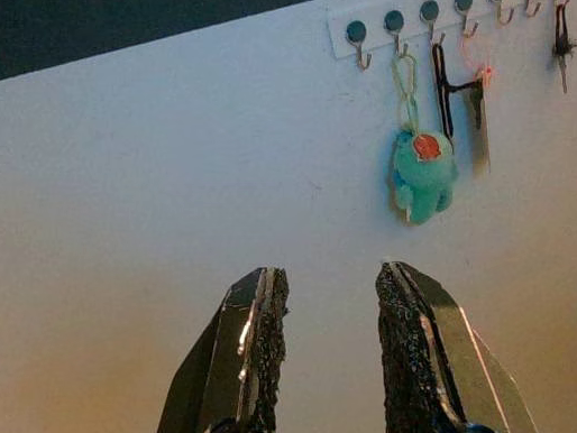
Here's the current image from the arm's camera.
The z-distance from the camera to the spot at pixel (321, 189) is 14.9 inches.
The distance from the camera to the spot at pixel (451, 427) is 2.6 inches.
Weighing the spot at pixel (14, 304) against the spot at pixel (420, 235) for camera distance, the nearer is the spot at pixel (14, 304).
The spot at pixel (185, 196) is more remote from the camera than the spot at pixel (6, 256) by 1.8 inches.
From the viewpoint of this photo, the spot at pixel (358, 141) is 15.0 inches away.
